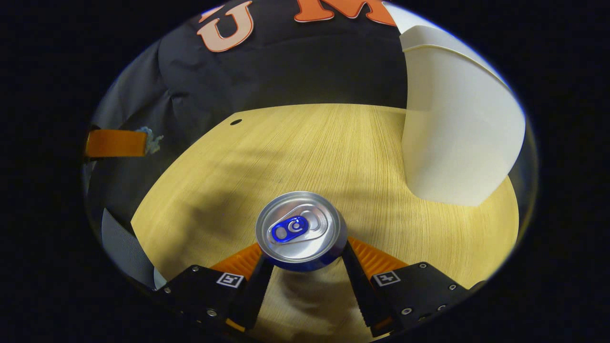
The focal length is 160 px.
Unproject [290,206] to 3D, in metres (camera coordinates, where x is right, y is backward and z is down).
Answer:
(-0.011, -0.109, 0.025)

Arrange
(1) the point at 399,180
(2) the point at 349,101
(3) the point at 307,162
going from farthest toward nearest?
(2) the point at 349,101
(3) the point at 307,162
(1) the point at 399,180

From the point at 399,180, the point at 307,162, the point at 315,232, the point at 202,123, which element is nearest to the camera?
the point at 315,232

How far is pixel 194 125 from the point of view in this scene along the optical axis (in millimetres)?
550

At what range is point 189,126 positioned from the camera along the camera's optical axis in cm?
54.1

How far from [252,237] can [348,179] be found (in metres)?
0.182

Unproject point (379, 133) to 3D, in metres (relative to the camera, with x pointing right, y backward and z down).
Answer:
(0.174, -0.321, -0.115)

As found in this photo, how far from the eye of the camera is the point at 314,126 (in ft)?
1.250

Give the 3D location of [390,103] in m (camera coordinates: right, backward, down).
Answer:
(0.280, -0.397, -0.274)

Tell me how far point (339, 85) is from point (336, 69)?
0.067 m

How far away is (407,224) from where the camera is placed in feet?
0.559

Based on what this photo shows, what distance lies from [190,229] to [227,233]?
0.098 m

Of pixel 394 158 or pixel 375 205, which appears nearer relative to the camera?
pixel 375 205

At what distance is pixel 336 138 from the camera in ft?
1.080

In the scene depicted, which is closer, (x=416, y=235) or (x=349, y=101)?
(x=416, y=235)

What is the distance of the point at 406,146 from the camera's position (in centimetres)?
23.2

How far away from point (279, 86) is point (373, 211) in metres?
0.533

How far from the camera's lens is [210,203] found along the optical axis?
9.84 inches

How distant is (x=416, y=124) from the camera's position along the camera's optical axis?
0.171 m

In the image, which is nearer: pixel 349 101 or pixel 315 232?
pixel 315 232

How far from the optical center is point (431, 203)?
0.180 metres

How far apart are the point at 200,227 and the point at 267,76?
0.553 m

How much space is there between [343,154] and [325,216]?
0.213 metres
